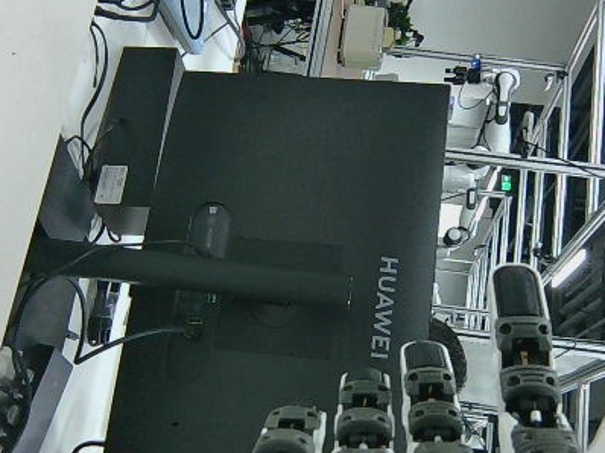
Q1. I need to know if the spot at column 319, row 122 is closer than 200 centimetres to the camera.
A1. Yes

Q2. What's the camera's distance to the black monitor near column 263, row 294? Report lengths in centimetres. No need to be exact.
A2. It's roughly 66 centimetres from the lens.

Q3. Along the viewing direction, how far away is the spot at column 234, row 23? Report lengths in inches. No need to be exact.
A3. Maybe 52 inches.

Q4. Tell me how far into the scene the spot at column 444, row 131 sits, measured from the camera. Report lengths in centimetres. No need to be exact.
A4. Depth: 78 centimetres.

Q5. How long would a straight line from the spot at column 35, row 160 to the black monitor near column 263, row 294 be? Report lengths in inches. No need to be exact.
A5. It's about 9 inches.

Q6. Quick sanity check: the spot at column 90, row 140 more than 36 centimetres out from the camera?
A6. Yes

